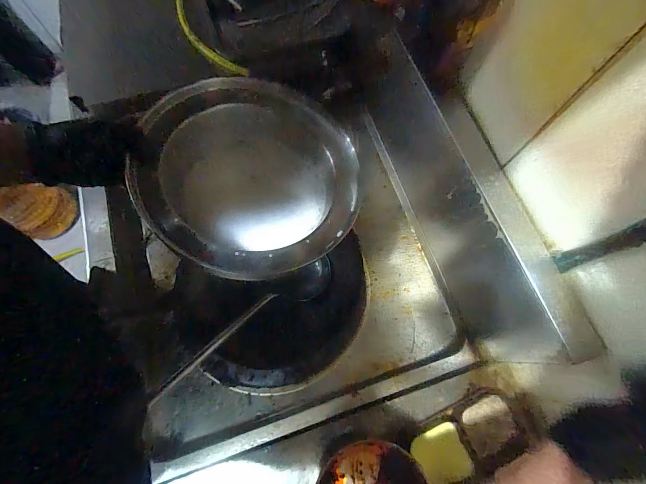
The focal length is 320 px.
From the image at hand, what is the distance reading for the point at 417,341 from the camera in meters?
0.704

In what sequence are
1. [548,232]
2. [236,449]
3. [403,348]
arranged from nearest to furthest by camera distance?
[548,232] → [236,449] → [403,348]

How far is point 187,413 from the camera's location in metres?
0.642

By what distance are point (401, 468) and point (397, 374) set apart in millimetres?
160

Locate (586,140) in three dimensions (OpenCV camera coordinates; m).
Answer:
(0.329, -0.126, 0.401)

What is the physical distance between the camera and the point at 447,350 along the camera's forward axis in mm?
693

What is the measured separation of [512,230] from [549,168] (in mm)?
111

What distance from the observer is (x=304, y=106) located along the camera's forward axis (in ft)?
1.664

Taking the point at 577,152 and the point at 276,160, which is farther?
the point at 276,160

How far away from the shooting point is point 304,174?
546 mm

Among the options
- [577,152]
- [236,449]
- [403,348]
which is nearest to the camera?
[577,152]

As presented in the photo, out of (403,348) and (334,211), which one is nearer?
(334,211)

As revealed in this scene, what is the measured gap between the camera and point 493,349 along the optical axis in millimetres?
620

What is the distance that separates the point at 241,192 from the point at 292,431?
46.1cm

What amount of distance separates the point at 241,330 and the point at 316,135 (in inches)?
15.17

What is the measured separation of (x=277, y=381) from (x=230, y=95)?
0.510 metres

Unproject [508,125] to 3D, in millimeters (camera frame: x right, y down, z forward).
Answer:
(337, -212, 585)

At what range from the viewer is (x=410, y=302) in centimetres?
73.4

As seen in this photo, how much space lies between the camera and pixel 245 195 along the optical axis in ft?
1.773

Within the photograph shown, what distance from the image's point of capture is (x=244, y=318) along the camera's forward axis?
2.040 ft

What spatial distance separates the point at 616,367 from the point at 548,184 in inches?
10.20

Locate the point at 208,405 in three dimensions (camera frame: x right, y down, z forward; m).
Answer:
(-0.234, 0.333, 0.655)

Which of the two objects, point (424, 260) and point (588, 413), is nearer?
point (588, 413)
